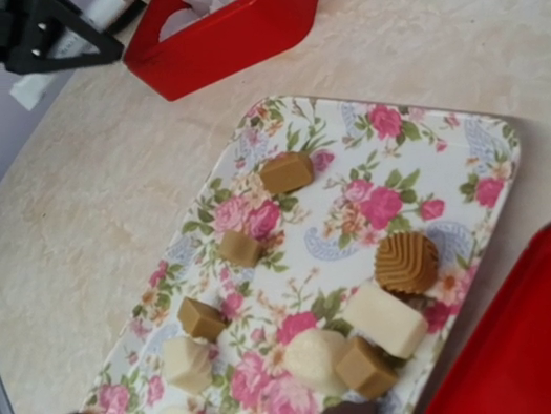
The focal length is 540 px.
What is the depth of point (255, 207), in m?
0.34
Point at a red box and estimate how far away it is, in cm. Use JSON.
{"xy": [269, 20], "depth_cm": 40.7}
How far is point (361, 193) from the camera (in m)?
0.30
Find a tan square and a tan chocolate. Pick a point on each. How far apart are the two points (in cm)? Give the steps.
Tan square: at (238, 248), depth ≈ 30.0 cm
Tan chocolate: at (362, 369), depth ≈ 21.3 cm
Offset in the image plane ≈ 7.5 cm
Depth offset = 30.0 − 21.3 = 8.7 cm
Total distance = √(offset in the image plane² + depth offset²) = √(7.5² + 8.7²) = 11.5 cm
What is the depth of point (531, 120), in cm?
25.9
